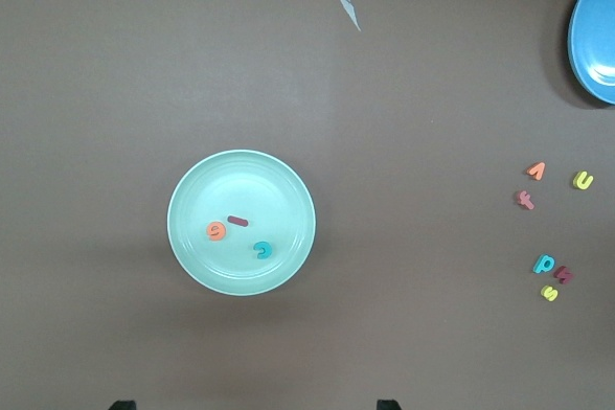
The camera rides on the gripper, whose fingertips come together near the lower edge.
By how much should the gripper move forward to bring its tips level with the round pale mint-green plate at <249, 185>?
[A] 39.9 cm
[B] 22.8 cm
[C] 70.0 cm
A
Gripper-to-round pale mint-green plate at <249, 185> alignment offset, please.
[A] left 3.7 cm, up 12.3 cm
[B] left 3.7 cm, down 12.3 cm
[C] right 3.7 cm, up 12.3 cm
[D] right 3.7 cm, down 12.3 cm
A
